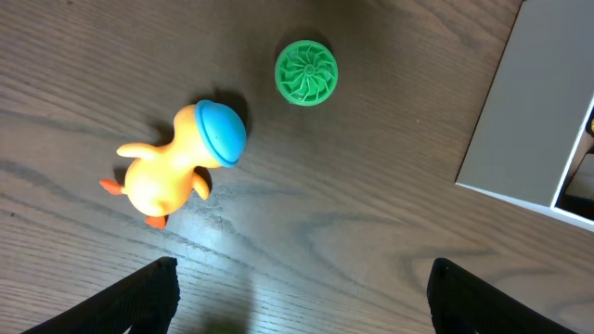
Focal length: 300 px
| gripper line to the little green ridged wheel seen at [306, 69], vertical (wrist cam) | 37 millimetres up |
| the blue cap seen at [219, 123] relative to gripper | 56 millimetres to the left, 5 millimetres up, 137 millimetres forward |
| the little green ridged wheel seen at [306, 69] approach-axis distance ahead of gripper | 178 millimetres |
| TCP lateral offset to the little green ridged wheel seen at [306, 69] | 7 millimetres to the right |
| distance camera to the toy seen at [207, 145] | 213 millimetres |
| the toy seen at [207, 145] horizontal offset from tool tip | 64 millimetres to the left |
